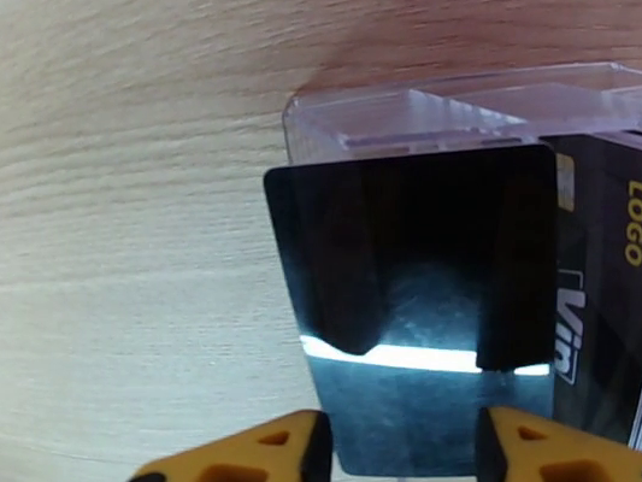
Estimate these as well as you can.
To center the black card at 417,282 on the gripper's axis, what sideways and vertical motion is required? The gripper should go 0.1 cm right and 2.3 cm up.
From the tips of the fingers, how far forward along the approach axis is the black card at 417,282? The black card at 417,282: 1.9 cm.
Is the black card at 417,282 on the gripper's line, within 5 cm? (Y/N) Y
